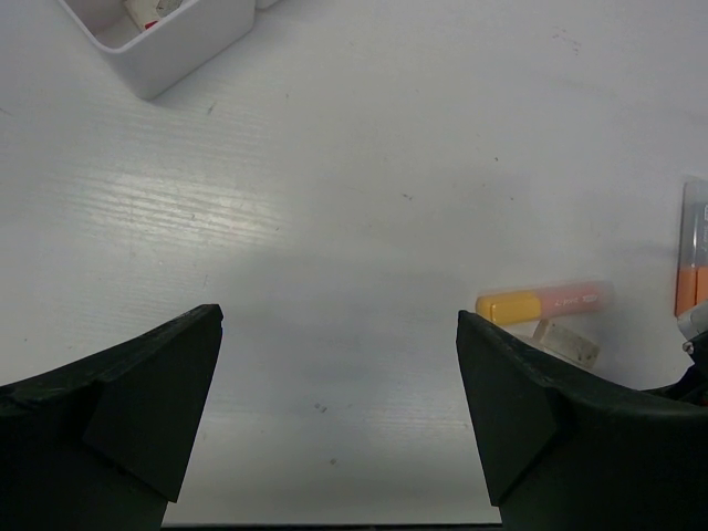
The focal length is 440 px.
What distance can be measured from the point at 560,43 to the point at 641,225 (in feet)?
0.53

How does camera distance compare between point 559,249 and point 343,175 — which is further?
point 559,249

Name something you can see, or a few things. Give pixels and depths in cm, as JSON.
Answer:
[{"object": "marker", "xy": [544, 304], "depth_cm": 32.6}]

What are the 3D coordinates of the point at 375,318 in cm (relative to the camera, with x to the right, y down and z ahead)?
(1.5, 3.4, 30.8)

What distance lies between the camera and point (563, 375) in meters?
0.09

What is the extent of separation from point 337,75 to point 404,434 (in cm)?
25.8

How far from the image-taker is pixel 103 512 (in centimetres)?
8.1

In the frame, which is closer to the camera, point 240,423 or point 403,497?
point 240,423

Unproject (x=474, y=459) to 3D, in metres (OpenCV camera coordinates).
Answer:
(0.092, 0.146, 0.332)

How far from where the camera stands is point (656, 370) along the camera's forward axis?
36.9 cm

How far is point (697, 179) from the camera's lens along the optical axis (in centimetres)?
37.1

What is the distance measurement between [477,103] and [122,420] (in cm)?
31.2

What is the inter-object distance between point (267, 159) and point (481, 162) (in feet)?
0.52

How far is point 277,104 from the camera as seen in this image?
28.6 cm

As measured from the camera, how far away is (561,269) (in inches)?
13.48

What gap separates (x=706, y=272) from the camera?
35.6 cm

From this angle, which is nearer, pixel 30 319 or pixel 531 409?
pixel 531 409

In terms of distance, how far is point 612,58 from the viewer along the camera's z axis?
0.35 metres
